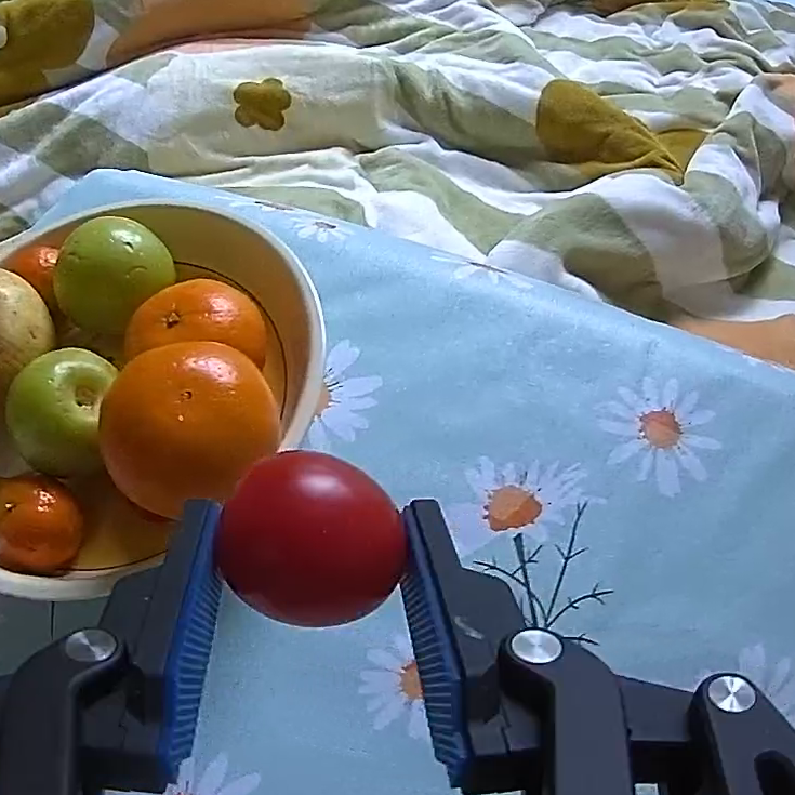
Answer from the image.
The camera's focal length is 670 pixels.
I'm trying to tell which is farther from the camera, the white bowl at (210, 242) or the red tomato at (313, 540).
=> the white bowl
Measured side to side, is the red tomato at (313, 540) larger than 5 cm? Answer yes or no.
=> No
